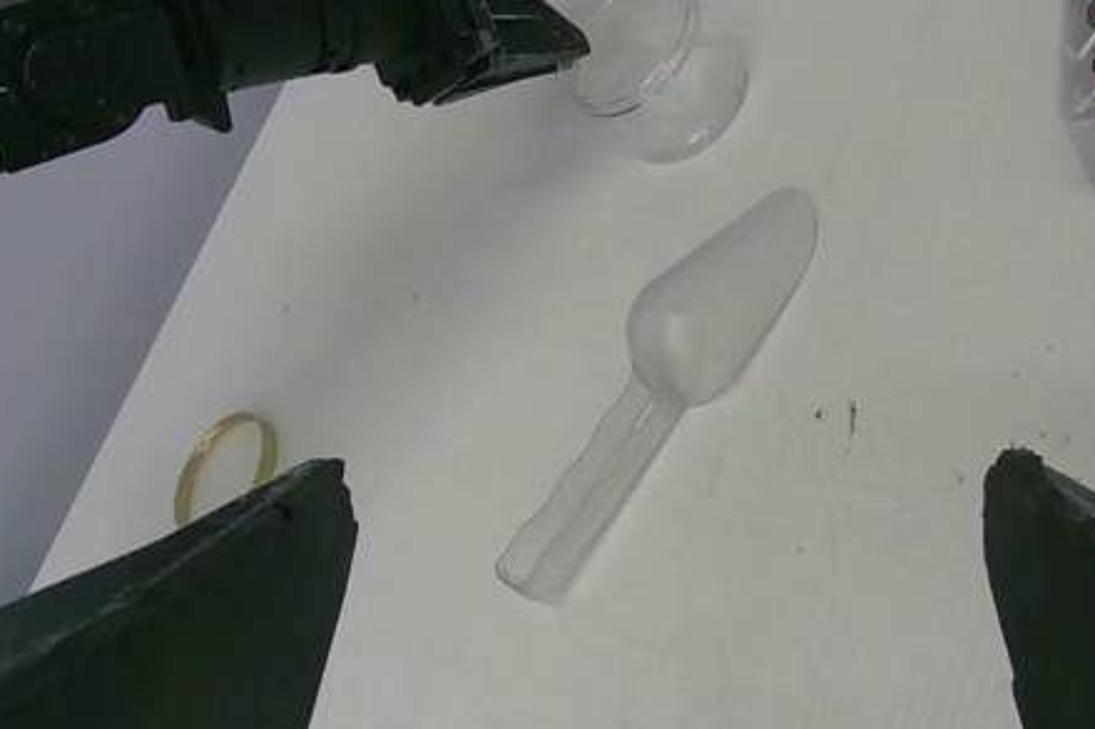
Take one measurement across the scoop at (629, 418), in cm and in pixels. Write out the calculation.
True size ≈ 23.2 cm
Endpoints: (511, 587), (791, 190)
Size in the image = √((791 − 511)² + (587 − 190)²) = 486 px
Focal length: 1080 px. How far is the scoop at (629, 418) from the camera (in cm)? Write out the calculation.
Distance from the camera = focal length × true size / size in the image = 1080 × 23.2 / 486 = 51.6 cm
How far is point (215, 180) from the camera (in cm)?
91.9
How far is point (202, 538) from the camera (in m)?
0.107
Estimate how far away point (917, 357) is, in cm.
45.5
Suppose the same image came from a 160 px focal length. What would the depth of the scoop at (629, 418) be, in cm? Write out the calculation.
Distance from the camera = focal length × true size / size in the image = 160 × 23.2 / 486 = 7.6 cm
